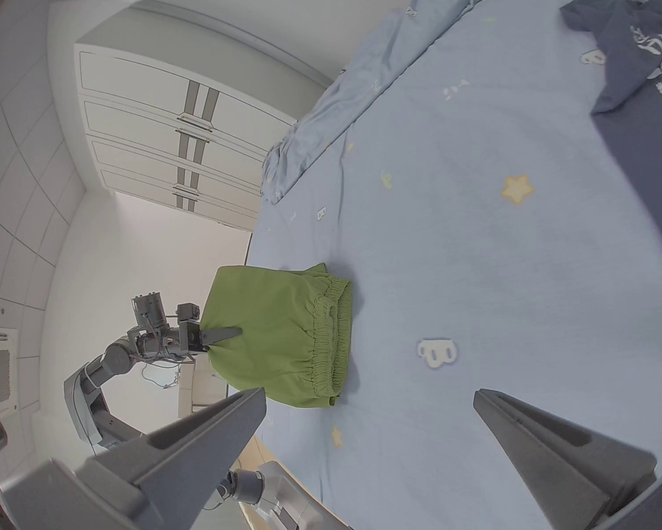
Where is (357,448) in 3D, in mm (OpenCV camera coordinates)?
(30, 261, 268)

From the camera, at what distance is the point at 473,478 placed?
0.441 feet

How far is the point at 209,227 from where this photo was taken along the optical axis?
3451 millimetres

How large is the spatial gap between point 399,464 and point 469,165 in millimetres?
380

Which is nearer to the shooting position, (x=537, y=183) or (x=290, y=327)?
(x=537, y=183)

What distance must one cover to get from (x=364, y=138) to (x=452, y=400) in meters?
0.544

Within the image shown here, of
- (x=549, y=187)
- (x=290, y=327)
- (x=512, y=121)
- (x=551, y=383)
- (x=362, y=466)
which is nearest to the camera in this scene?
(x=551, y=383)

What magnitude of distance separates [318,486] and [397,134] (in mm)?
670

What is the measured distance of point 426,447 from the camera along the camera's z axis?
0.188 metres

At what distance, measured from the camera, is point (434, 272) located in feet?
0.825

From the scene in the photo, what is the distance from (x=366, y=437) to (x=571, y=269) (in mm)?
312

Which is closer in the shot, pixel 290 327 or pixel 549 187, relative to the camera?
pixel 549 187

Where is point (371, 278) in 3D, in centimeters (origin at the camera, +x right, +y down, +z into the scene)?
(6.3, 2.0, 34.8)

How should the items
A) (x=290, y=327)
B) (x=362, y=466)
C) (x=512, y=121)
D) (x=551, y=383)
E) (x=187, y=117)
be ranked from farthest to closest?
(x=187, y=117) > (x=290, y=327) > (x=362, y=466) > (x=512, y=121) > (x=551, y=383)

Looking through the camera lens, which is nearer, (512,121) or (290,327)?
(512,121)

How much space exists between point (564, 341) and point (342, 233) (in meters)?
0.398

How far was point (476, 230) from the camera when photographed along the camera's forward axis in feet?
0.714

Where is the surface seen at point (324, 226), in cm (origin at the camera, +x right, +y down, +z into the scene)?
(-1.7, -9.0, 54.6)

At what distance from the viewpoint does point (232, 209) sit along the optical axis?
7.032 ft

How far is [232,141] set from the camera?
138.0cm

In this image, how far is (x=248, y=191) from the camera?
189.0 cm

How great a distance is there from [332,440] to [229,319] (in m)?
0.266

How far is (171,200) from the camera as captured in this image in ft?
6.634
